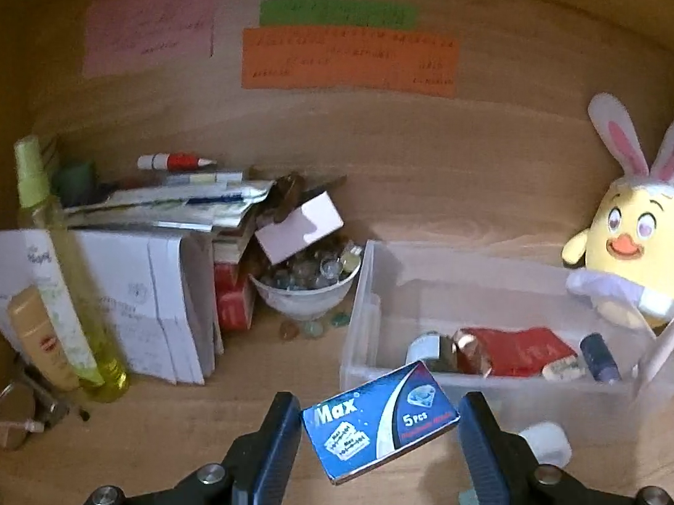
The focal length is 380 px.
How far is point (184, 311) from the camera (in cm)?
23.7
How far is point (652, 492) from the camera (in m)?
0.061
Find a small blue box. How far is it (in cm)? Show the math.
Position in the image: (372, 424)
Edge pixels: (315, 450), (441, 390)
Apparent span = sqrt((441 - 315)^2 + (450 - 390)^2) = 140 px
Physical span ≈ 4.5 cm
Distance = focal length * physical span / apparent span = 380 * 4.5 / 140 = 12.2 cm
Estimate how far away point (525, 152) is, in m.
0.380
